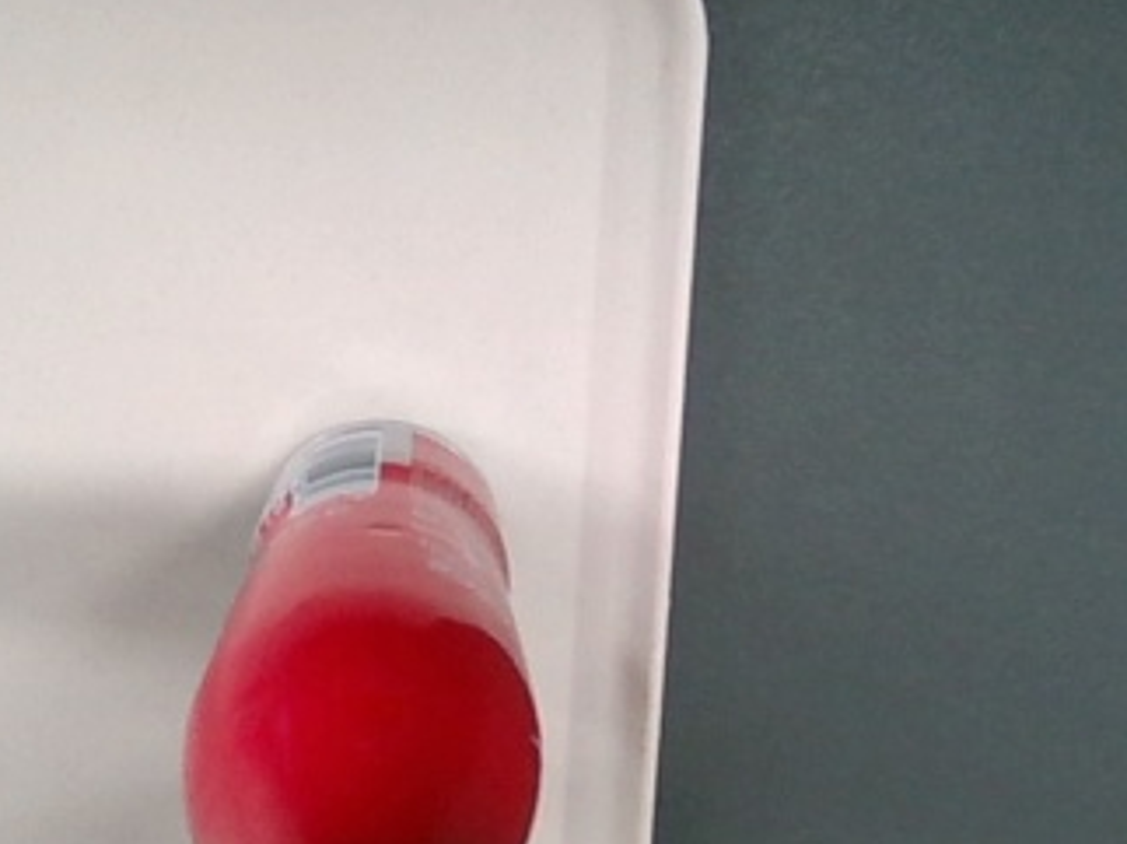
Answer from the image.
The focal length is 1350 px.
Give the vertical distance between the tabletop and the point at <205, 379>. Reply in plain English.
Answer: The point at <205, 379> is 0 mm above the tabletop.
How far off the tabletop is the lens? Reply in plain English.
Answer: The camera is 291 mm above the tabletop.
